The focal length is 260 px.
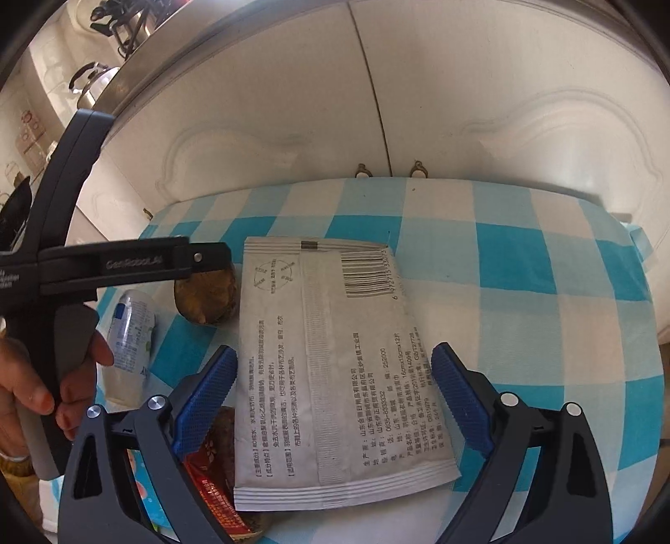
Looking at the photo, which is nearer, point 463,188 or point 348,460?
point 348,460

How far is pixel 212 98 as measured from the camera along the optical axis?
18.3 cm

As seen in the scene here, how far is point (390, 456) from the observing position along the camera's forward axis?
0.285 ft

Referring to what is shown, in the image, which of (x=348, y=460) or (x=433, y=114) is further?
(x=433, y=114)

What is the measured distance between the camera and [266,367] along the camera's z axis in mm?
104

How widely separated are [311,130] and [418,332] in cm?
19.0

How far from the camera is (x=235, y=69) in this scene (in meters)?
0.157

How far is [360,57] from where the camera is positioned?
137 millimetres

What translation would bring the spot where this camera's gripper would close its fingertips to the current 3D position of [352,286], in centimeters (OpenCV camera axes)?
(0.7, -3.2, 0.0)

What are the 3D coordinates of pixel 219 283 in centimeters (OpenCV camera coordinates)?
(-8.1, 0.4, 16.5)

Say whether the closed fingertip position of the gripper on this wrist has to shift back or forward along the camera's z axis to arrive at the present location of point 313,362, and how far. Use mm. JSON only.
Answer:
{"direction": "back", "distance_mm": 23}

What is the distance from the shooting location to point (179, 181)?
294 mm

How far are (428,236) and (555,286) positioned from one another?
0.314ft

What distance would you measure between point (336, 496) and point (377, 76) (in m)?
0.253

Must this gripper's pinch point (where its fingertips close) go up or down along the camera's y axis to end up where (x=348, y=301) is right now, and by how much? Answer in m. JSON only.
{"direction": "up", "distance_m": 0.025}

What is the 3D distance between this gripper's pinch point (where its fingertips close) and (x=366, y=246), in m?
0.059

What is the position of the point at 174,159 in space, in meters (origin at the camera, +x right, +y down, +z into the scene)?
(-0.209, -0.152, 0.260)

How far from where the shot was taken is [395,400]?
100mm

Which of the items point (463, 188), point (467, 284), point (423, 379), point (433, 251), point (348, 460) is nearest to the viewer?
point (348, 460)

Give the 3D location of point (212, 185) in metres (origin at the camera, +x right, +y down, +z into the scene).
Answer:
(-0.160, -0.119, 0.290)

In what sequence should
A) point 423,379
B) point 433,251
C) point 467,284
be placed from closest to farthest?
point 423,379, point 467,284, point 433,251

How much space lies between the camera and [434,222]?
0.570 feet

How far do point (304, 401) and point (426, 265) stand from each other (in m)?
0.108

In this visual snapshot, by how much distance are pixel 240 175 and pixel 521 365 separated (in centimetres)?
31.3

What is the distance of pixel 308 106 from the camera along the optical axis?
184mm

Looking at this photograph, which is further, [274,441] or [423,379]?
[423,379]
